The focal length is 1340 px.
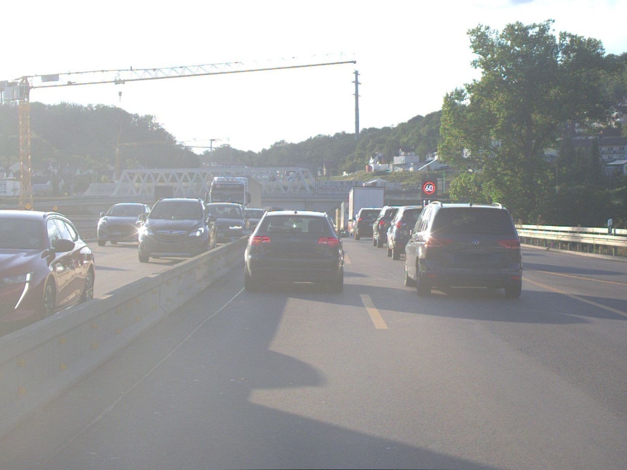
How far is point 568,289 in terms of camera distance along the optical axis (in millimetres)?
25044

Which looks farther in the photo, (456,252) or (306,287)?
(306,287)

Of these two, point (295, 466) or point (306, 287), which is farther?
point (306, 287)

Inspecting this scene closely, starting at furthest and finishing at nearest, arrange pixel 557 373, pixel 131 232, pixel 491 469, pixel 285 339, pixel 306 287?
pixel 131 232, pixel 306 287, pixel 285 339, pixel 557 373, pixel 491 469

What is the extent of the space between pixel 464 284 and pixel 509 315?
10.6 ft

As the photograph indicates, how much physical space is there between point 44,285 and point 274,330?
2761 mm

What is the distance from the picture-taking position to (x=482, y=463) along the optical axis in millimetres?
7963

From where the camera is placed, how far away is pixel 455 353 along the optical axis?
45.5ft

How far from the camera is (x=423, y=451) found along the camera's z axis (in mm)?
8410

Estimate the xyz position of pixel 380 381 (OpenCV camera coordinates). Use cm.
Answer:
(58, 127, 1171)

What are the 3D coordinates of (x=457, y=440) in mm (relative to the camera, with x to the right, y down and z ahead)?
(930, 1318, 8642)

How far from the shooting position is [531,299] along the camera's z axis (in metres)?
22.1

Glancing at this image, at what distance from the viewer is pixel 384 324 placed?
16958mm

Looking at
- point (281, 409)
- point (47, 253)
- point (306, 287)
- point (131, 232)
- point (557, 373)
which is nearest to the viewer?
point (281, 409)

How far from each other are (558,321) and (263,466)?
418 inches

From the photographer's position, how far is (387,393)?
10959 millimetres

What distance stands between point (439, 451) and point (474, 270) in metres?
13.7

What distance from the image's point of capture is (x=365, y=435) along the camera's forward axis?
8.87 metres

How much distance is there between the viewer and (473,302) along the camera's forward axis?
2127 cm

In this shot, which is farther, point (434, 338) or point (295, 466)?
point (434, 338)

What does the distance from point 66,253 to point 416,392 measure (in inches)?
257

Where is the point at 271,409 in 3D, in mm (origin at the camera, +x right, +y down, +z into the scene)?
(-310, 1293, 10012)

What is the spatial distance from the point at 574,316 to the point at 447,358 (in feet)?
19.0
